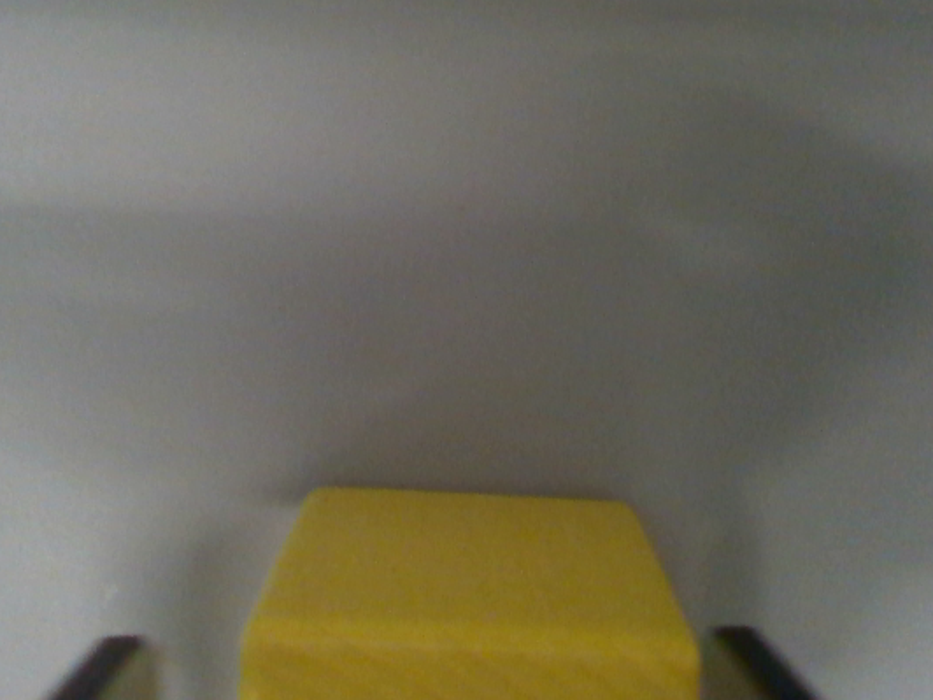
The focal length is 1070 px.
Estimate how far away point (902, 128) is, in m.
0.13
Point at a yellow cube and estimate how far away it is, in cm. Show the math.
Location: (409, 595)
Edge pixels: (262, 594), (672, 594)
Apparent size = 672 - 262 = 410 px
Actual size ≈ 4.1 cm
Depth = focal length × actual size / apparent size = 1070 × 4.1 / 410 = 10.7 cm
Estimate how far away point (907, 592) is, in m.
0.14
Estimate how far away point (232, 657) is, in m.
0.14
